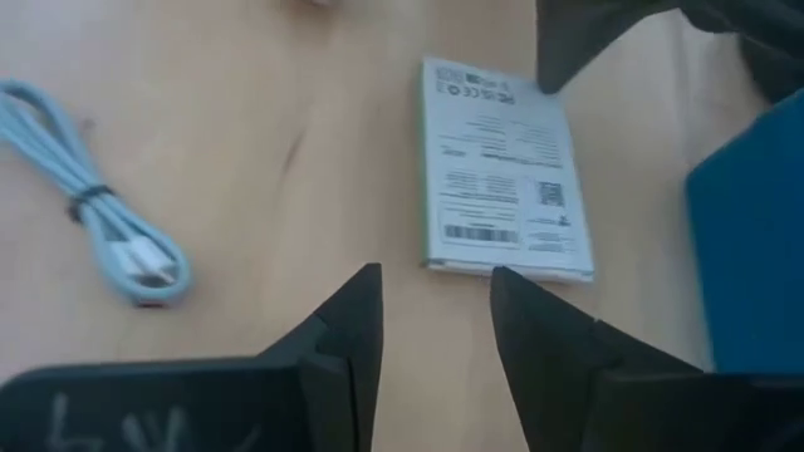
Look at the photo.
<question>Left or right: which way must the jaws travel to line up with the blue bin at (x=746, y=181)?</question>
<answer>right</answer>
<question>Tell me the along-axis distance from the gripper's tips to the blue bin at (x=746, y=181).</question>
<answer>11.1 centimeters</answer>
